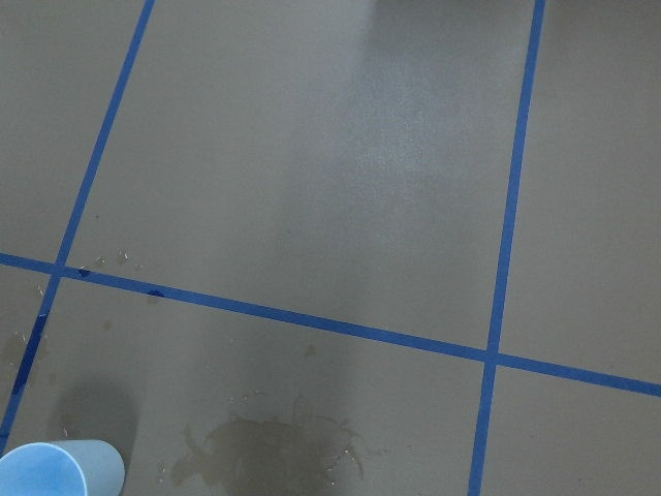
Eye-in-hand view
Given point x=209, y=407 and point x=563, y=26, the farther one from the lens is point x=563, y=26.
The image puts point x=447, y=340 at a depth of 41.5 centimetres.
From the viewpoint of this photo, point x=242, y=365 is 41.6 centimetres away.
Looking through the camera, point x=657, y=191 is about 43.7 centimetres away.
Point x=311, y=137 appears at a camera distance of 46.0 centimetres.
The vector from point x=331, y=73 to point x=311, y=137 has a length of 7.1 centimetres.
